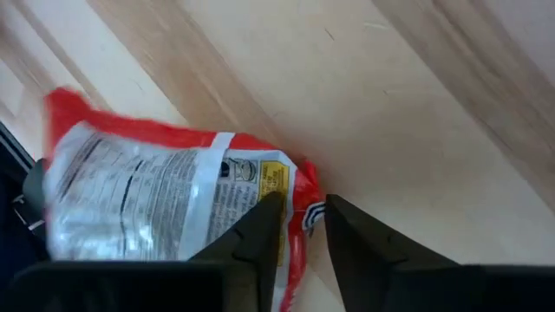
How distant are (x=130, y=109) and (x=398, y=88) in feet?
0.426

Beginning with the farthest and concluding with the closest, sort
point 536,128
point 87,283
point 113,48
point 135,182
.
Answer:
point 113,48 > point 135,182 > point 536,128 > point 87,283

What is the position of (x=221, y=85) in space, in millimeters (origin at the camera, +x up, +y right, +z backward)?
(31, -24, -120)

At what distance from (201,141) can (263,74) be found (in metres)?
0.035

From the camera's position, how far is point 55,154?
11.1cm

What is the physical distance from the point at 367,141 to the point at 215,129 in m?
0.067

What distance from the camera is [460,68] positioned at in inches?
3.32

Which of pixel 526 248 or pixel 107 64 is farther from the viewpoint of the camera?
pixel 107 64

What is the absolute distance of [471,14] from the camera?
0.079 meters

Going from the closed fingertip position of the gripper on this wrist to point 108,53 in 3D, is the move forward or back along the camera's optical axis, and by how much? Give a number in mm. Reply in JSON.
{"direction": "forward", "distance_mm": 31}

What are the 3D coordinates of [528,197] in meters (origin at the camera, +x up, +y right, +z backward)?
(-0.012, 0.079, -0.088)

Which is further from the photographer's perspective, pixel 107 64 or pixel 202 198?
pixel 107 64

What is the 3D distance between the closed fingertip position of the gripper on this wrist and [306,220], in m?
0.008

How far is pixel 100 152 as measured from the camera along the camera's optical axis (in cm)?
11.0

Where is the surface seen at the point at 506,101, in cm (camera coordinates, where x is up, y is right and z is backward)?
(1.6, 6.7, -8.2)

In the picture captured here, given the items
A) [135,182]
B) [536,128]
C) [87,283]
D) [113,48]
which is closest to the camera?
[87,283]

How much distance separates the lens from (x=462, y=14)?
80 mm

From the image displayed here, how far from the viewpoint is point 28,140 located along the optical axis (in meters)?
0.202

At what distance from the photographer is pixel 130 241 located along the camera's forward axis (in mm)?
100

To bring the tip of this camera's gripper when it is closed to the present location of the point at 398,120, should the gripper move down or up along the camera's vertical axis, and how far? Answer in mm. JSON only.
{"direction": "up", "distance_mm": 31}

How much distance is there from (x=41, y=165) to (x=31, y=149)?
0.69 inches

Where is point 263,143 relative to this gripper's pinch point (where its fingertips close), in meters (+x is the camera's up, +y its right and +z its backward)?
(0.024, -0.017, -0.001)

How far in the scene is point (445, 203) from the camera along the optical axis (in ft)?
0.326

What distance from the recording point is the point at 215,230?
3.81 inches

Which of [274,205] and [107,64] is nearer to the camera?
[274,205]

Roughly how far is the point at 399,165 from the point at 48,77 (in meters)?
0.199

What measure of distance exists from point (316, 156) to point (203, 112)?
0.183 feet
